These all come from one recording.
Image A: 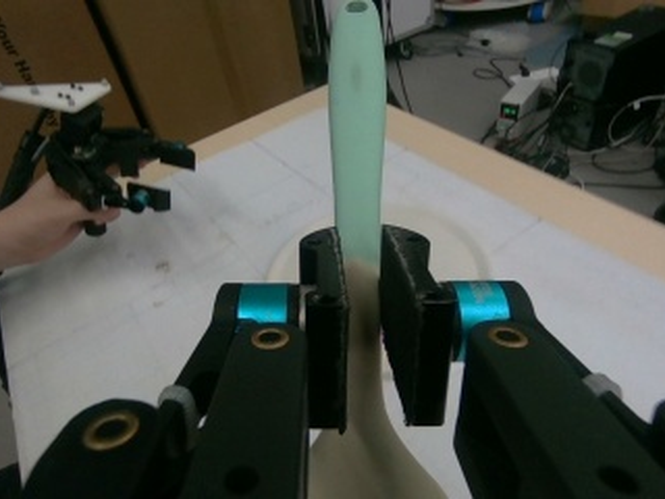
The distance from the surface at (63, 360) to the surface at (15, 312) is 4.3 inches.
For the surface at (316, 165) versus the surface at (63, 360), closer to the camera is the surface at (63, 360).
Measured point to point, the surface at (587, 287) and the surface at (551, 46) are 94.1 inches apart.
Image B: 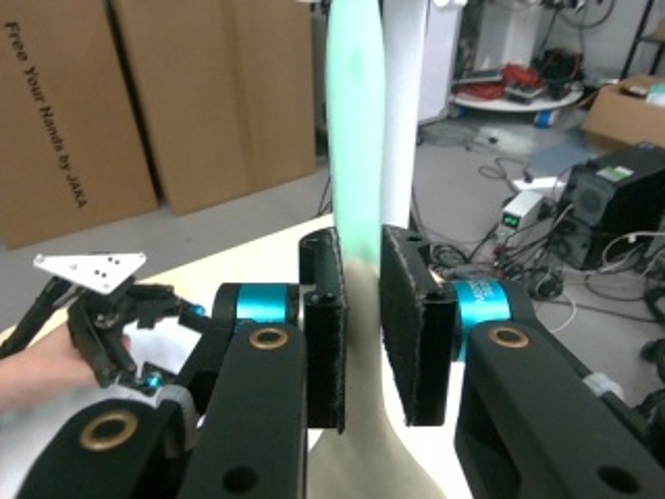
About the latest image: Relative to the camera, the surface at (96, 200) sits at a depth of 73.3 inches.
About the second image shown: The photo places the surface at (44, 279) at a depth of 64.9 inches.
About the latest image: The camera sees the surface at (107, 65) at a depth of 64.0 inches.
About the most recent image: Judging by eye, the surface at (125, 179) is 74.4 inches from the camera.
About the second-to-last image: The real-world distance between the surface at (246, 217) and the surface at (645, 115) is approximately 64.0 inches.
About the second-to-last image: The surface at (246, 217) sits 21.1 inches from the camera.
